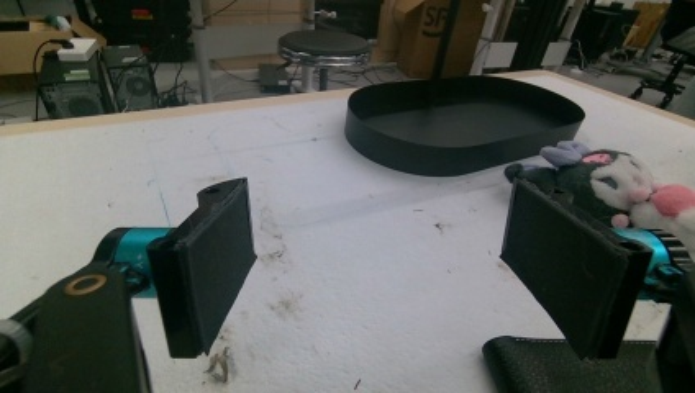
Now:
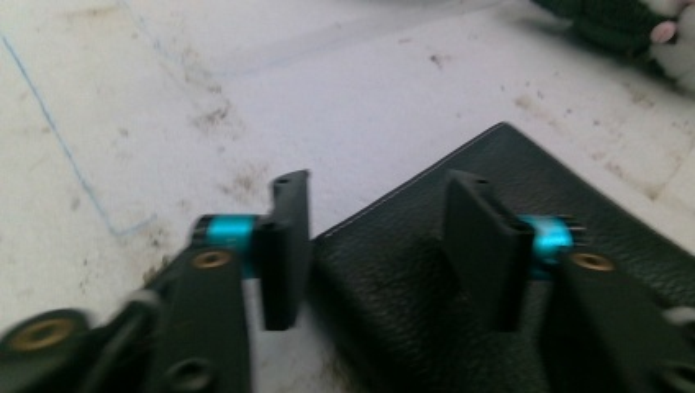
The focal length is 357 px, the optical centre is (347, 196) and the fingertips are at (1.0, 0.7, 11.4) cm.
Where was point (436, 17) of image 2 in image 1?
[446, 193]
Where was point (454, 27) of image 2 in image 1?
[459, 201]
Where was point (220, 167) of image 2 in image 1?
[271, 291]
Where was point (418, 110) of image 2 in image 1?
[418, 264]
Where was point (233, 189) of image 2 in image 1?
[277, 307]
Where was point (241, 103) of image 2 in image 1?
[293, 248]
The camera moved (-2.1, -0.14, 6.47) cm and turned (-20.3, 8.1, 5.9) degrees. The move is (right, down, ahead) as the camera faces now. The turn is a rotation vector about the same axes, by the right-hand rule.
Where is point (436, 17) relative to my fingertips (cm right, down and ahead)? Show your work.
Match in image 1: (446, 193)
Lens distortion: small
Corrected for the turn = (446, 193) rotated by (20.3, -8.1, -5.9) degrees = (390, 54)
Disparity in x = 390 − 436 = -46 px
Pixels from centre = 390 − 347 = 43 px
Depth = (focal length × move right − pixels from centre × move ahead) / disparity = (357 × (-2.1) − 43 × 6.47) / (-46) = (-749.7 − 278.21) / (-46) = -1027.91 / (-46) = 22.3 cm
Right of the camera ≈ 5.6 cm
Down from the camera ≈ -11.3 cm
Offset = (right, down, depth) − fingertips = (5.6, -11.3, 22.3) − (1.0, 0.7, 11.4) = (4.6, -12.0, 10.9) cm
Would closing now pinch that exact spot? no
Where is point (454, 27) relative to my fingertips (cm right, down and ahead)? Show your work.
Match in image 1: (459, 201)
Lens distortion: small
Corrected for the turn = (459, 201) rotated by (20.3, -8.1, -5.9) degrees = (404, 62)
Disparity in x = 404 − 454 = -50 px
Pixels from centre = 404 − 347 = 57 px
Depth = (focal length × move right − pixels from centre × move ahead) / disparity = (357 × (-2.1) − 57 × 6.47) / (-50) = (-749.7 − 368.79) / (-50) = -1118.49 / (-50) = 22.4 cm
Right of the camera = (x − centre x) × depth / focal length = (454 − 347) × 22.4 / 357 = 6.7 cm
Down from the camera = (y − centre y) × depth / focal length = (27 − 196) × 22.4 / 357 = -10.6 cm
Offset = (right, down, depth) − fingertips = (6.7, -10.6, 22.4) − (1.0, 0.7, 11.4) = (5.7, -11.3, 11.0) cm
Would closing now pinch that exact spot? no
